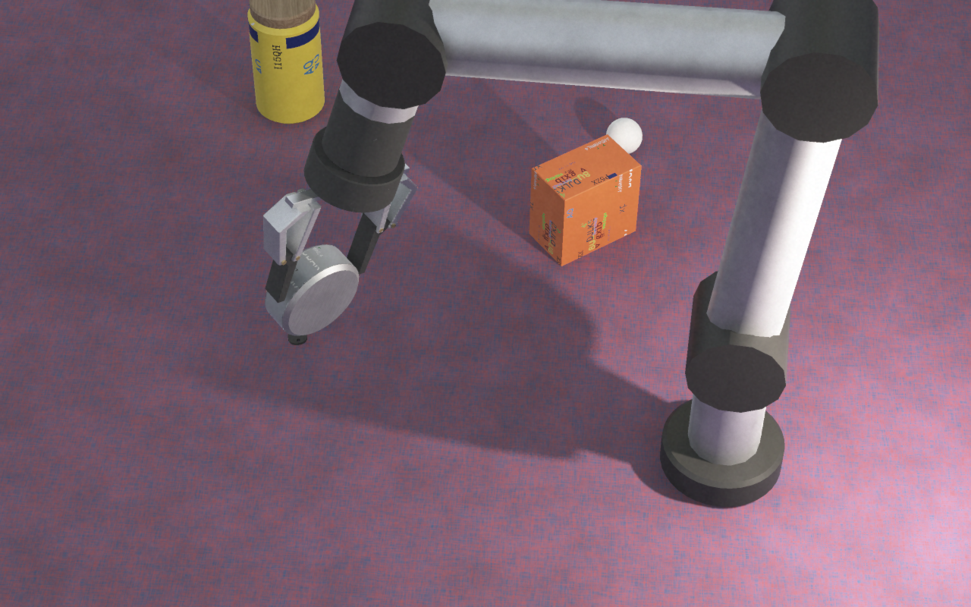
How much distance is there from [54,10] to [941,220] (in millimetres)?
1056

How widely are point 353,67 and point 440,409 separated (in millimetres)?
451

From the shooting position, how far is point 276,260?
1.648 metres

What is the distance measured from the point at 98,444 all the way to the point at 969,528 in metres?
0.816

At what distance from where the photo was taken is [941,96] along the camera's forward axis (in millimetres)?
2199

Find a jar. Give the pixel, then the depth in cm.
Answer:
(287, 59), 208.2 cm

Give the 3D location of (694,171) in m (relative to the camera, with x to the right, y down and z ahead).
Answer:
(0.228, -0.143, 2.107)

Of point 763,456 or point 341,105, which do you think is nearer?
point 341,105

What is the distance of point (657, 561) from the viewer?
5.721 feet

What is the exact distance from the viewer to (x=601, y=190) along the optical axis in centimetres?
196.0

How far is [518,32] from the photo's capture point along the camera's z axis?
1494 mm

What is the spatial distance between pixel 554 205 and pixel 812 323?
0.286 metres

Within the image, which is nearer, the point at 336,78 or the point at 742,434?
the point at 742,434

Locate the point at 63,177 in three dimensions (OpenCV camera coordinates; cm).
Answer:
(-45.7, -13.7, 209.1)

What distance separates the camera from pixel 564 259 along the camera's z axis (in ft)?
6.552

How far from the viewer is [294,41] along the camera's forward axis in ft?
6.783

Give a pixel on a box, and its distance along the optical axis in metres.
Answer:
(584, 199), 1.954 metres

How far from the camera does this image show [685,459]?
5.843 ft

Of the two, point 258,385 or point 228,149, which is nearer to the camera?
point 258,385
